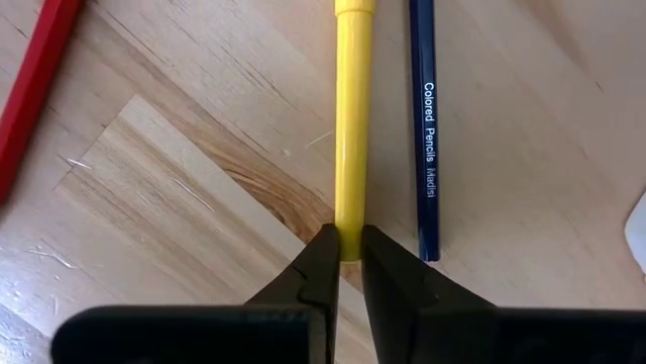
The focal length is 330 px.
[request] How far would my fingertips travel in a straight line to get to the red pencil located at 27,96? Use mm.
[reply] 111 mm
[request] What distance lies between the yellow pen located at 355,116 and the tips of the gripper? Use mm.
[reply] 41 mm
